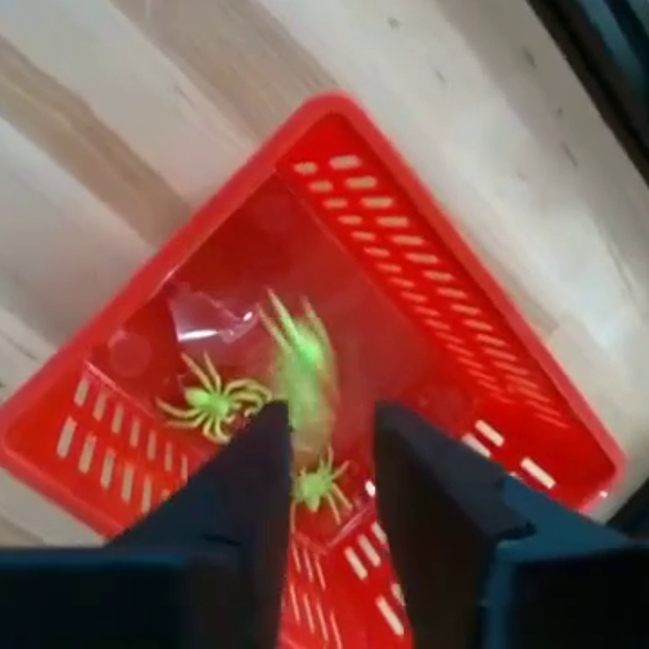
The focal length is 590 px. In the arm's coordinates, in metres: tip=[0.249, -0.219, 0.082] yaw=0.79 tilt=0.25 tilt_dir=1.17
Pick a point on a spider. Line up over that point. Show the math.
Spider: pixel (215, 399)
Where the gripper would land: (251, 309)
Offset right in the picture ≈ -0.013 m
Offset up in the picture ≈ -0.030 m
Picture right, in the arm's axes = (cos(yaw), sin(yaw)) = (cos(0.79), sin(0.79)) = (0.704, 0.710)
Picture up, in the arm's axes = (-sin(yaw), cos(yaw)) = (-0.710, 0.704)
Move = offset right × picture right + offset up × picture up = -0.013 × (0.704, 0.710) + (-0.030) × (-0.710, 0.704) = (0.012, -0.030) m
Target = tip + move = (0.249, -0.219) + (0.012, -0.030) = (0.261, -0.249) m
Length of the move = √(0.012² + (-0.030)²) = 0.032 m
Already lined up (within 0.02 m)? 0.032 ≥ 0.02, so no
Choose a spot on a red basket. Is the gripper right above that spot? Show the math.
Red basket: pixel (323, 228)
Where the gripper would land: (251, 309)
Offset right in the picture ≈ 0.024 m
Offset up in the picture ≈ 0.027 m
Picture right, in the arm's axes = (cos(yaw), sin(yaw)) = (cos(0.79), sin(0.79)) = (0.704, 0.710)
Picture up, in the arm's axes = (-sin(yaw), cos(yaw)) = (-0.710, 0.704)
Move = offset right × picture right + offset up × picture up = 0.024 × (0.704, 0.710) + 0.027 × (-0.710, 0.704) = (-0.002, 0.036) m
Target = tip + move = (0.249, -0.219) + (-0.002, 0.036) = (0.247, -0.183) m
Length of the move = √((-0.002)² + 0.036²) = 0.036 m
Lined up (within 0.02 m)? 0.036 ≥ 0.02, so no
